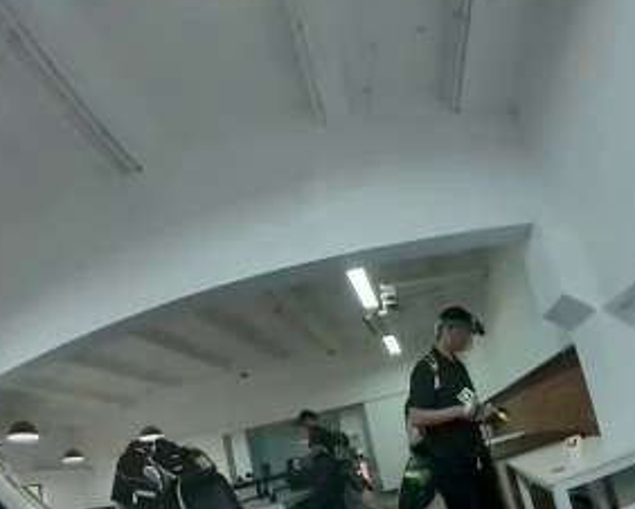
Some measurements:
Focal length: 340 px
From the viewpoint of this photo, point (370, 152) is 234.4 centimeters away.
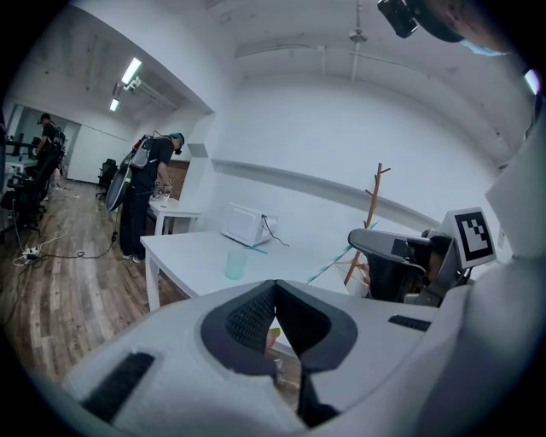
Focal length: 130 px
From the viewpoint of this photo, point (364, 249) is 14.3 centimeters away.
